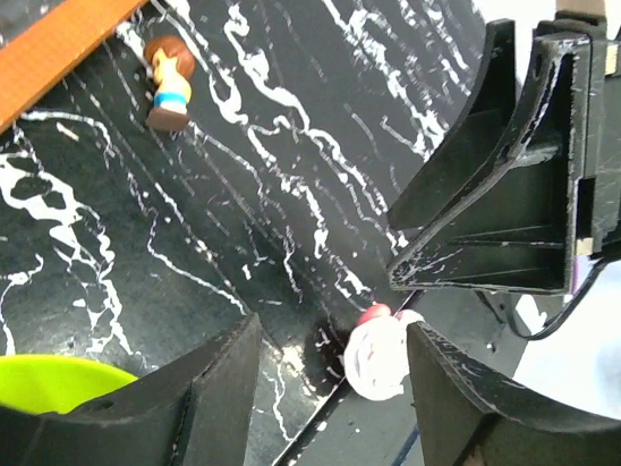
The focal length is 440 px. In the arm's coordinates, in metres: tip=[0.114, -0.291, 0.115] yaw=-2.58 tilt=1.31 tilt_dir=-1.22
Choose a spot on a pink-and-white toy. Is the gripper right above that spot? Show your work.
Pink-and-white toy: at (376, 353)
Where the gripper would land: (212, 368)
Error right in the picture: about 0.083 m
Error up in the picture: about 0.014 m
Picture right, in the arm's axes = (cos(yaw), sin(yaw)) = (cos(-2.58), sin(-2.58)) = (-0.846, -0.533)
Picture up, in the arm's axes = (-sin(yaw), cos(yaw)) = (0.533, -0.846)
Move = error right * picture right + error up * picture up = 0.083 * (-0.846, -0.533) + 0.014 * (0.533, -0.846) = (-0.063, -0.056) m
New position = tip + move = (0.114, -0.291) + (-0.063, -0.056) = (0.051, -0.347) m
Distance to move = sqrt((-0.063)^2 + (-0.056)^2) = 0.084 m
Lined up (within 0.02 m)? 0.084 >= 0.02, so no
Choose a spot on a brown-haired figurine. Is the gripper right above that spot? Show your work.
Brown-haired figurine: at (167, 52)
Where the gripper would land: (212, 368)
Error right in the picture: about -0.055 m
Error up in the picture: about 0.163 m
Picture right, in the arm's axes = (cos(yaw), sin(yaw)) = (cos(-2.58), sin(-2.58)) = (-0.846, -0.533)
Picture up, in the arm's axes = (-sin(yaw), cos(yaw)) = (0.533, -0.846)
Move = error right * picture right + error up * picture up = -0.055 * (-0.846, -0.533) + 0.163 * (0.533, -0.846) = (0.133, -0.109) m
New position = tip + move = (0.114, -0.291) + (0.133, -0.109) = (0.247, -0.400) m
Distance to move = sqrt(0.133^2 + (-0.109)^2) = 0.172 m
Lined up (within 0.02 m)? 0.172 >= 0.02, so no
